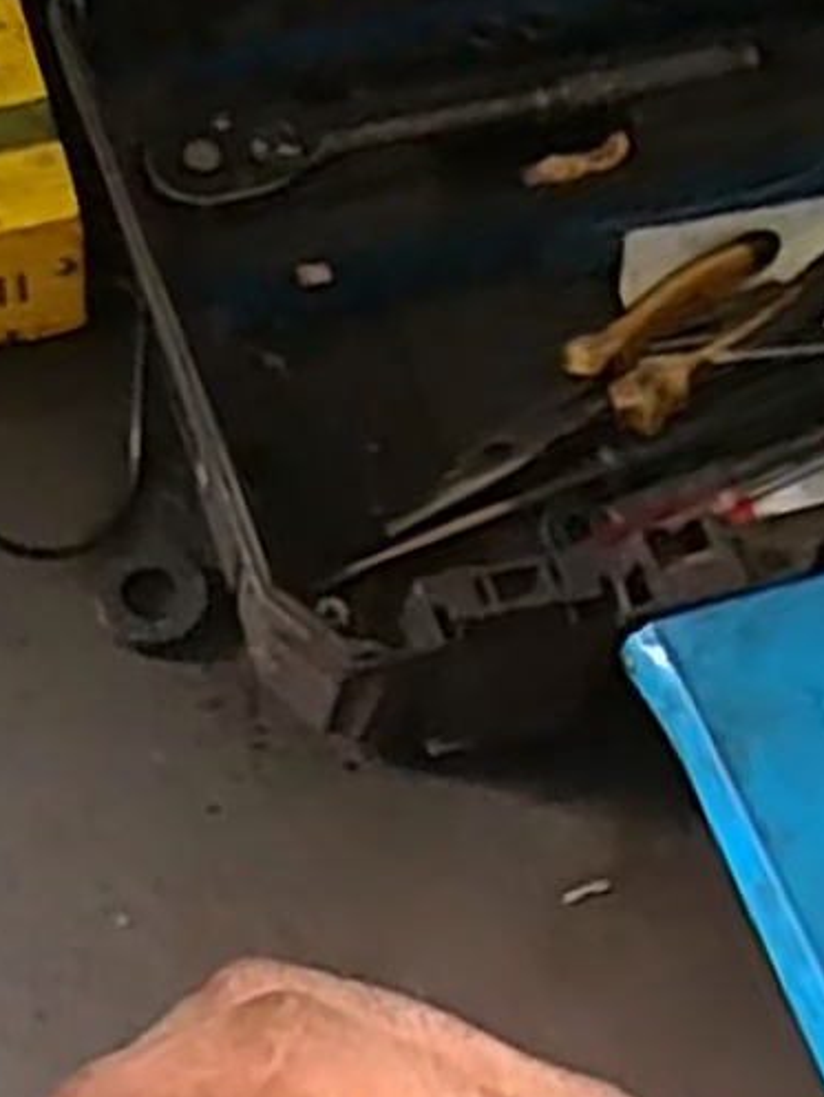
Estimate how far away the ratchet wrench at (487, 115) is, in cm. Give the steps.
Edge pixels: (144, 178), (761, 65)
Real span parallel to the image plane: about 24.0 cm
Apparent span = sqrt((761 - 144)^2 + (178 - 65)^2) = 627 px
Focal length: about 1760 px
Distance from the camera = focal length * real span / apparent span = 1760 * 24.0 / 627 = 67.4 cm
